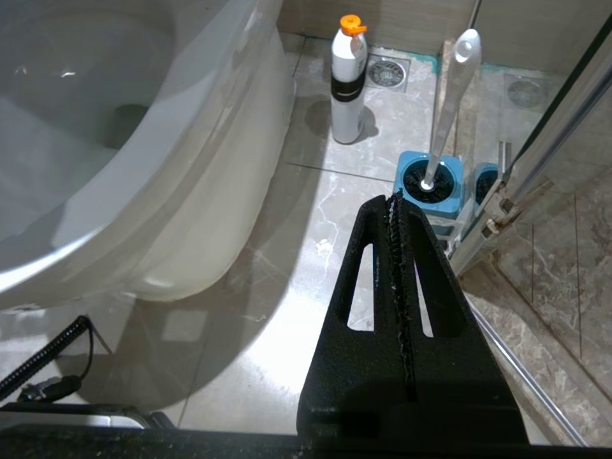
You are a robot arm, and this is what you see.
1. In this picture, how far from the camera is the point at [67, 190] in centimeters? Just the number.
55.3
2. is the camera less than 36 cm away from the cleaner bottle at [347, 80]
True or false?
False
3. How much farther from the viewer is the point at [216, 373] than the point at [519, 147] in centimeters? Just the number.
31.1
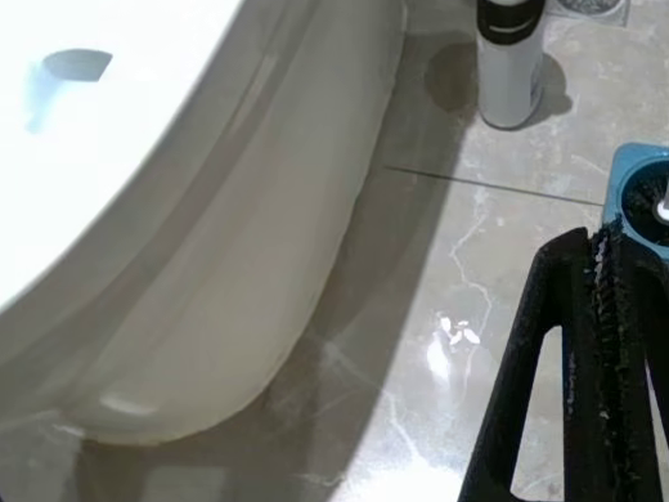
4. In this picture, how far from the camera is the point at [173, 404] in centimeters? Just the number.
68.5
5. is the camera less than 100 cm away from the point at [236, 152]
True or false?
True
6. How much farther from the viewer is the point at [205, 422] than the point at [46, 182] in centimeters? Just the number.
33.7
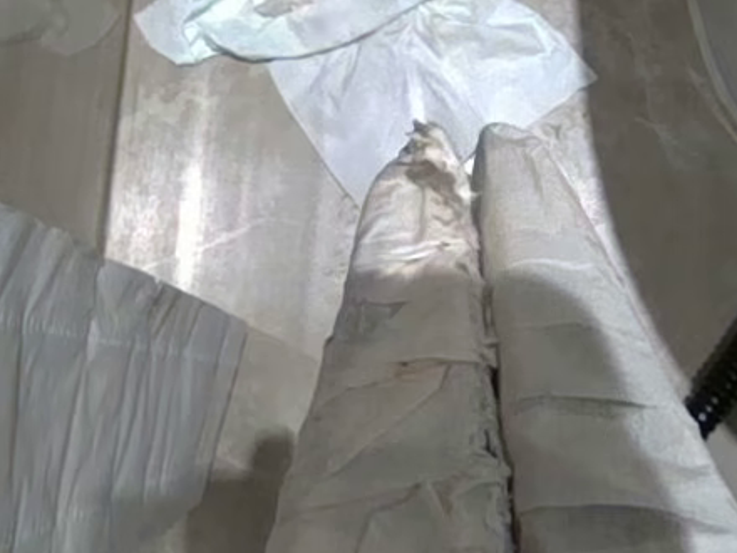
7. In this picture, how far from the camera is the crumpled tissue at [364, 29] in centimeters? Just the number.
66.0
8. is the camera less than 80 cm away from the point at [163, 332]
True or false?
True
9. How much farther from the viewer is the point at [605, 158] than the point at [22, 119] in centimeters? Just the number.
13.7
